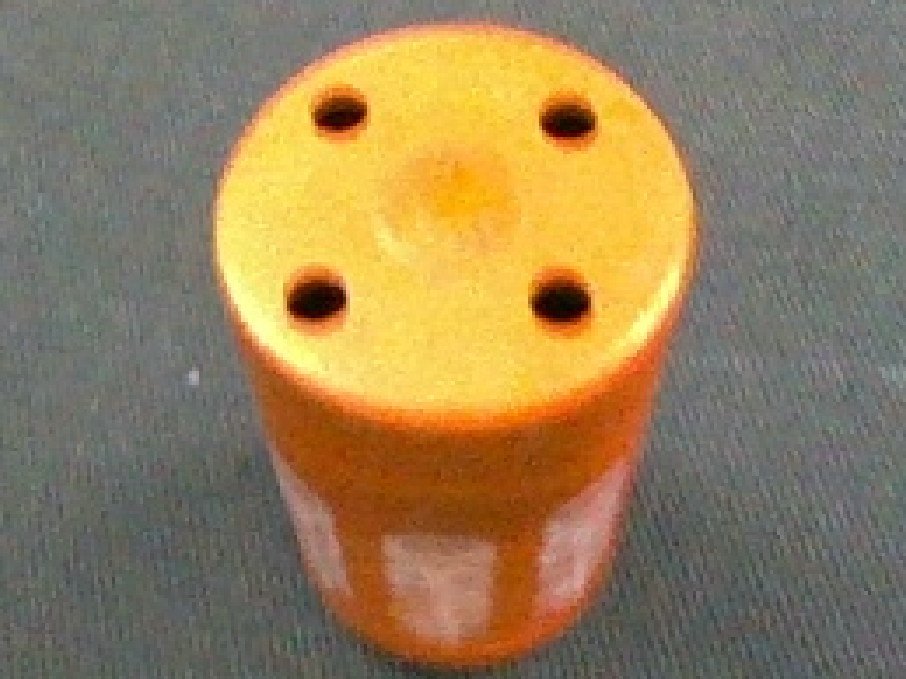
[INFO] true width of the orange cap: 4.1 cm
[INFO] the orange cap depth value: 12.0 cm
